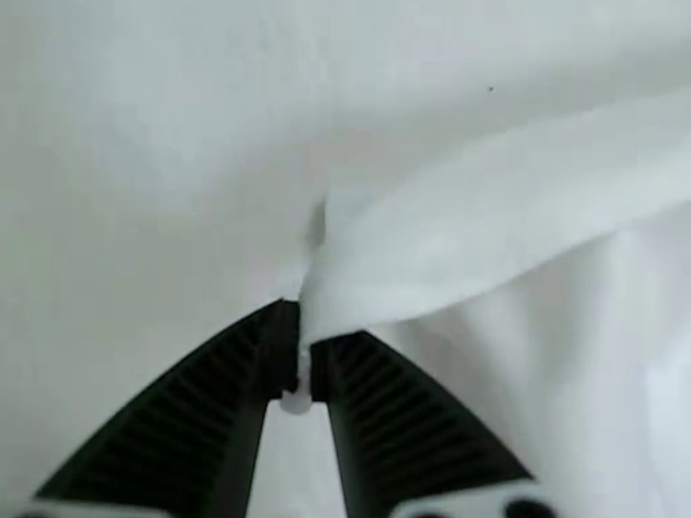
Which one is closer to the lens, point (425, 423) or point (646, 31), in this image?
Point (425, 423).
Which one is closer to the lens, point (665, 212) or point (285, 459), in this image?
Point (665, 212).
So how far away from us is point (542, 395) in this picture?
6.4 in.
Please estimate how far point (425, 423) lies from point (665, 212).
The distance is about 3.8 in.
